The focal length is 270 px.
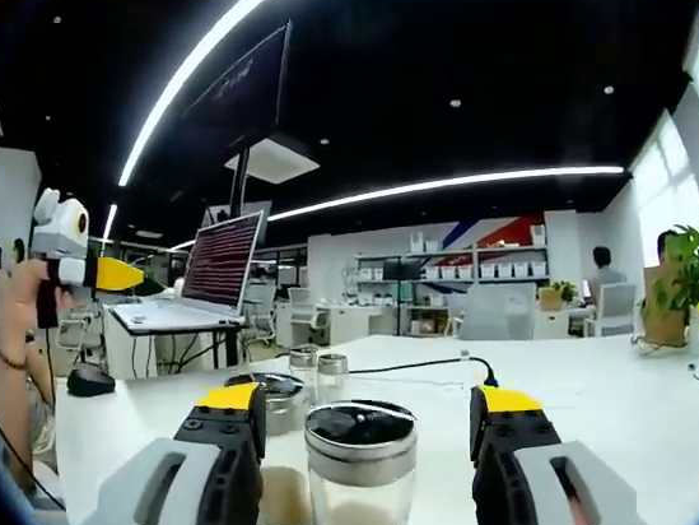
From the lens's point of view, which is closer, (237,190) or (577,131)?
(237,190)

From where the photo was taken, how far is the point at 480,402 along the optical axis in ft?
0.282

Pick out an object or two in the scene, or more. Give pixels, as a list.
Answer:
- white table (627,421)

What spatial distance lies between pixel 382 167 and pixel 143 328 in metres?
3.621

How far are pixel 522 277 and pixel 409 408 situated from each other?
179.18 inches

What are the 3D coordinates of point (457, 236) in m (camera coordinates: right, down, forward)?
(2.088, -0.515, 4.911)

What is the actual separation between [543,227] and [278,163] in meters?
4.345

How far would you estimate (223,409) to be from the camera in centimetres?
8.2

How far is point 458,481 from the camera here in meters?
0.175

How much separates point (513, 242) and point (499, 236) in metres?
0.304

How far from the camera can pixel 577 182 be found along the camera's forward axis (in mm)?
3159

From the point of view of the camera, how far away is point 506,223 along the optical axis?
4.327 m

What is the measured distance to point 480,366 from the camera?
0.580 m

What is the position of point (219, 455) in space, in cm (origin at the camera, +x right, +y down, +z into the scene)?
(-3.8, 5.4, 5.5)

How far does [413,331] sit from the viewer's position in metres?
4.946

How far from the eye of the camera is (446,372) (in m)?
0.558

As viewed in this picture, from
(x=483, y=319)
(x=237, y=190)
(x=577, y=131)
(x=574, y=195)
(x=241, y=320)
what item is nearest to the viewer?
(x=241, y=320)

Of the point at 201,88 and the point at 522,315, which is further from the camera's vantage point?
the point at 201,88
